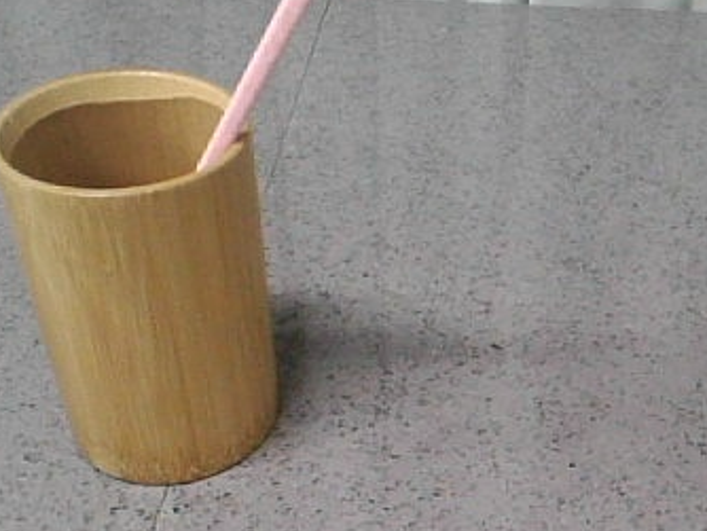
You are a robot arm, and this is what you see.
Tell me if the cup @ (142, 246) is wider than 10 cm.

Nope

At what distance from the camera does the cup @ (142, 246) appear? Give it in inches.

13 in

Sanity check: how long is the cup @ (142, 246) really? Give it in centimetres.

15 cm

